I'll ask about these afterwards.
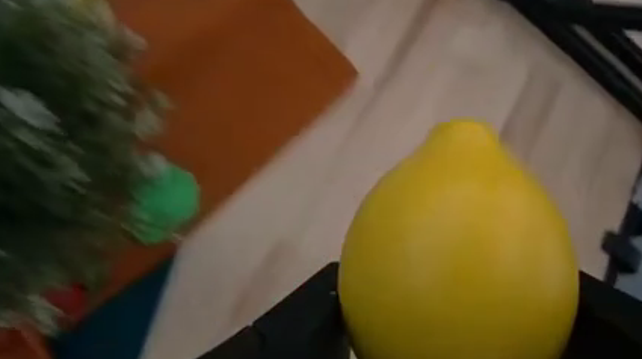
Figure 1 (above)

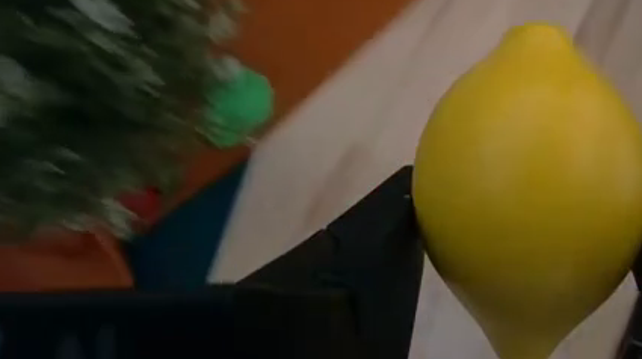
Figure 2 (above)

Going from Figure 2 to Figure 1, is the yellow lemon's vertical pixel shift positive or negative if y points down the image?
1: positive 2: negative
1

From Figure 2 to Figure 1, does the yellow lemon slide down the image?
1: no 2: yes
2

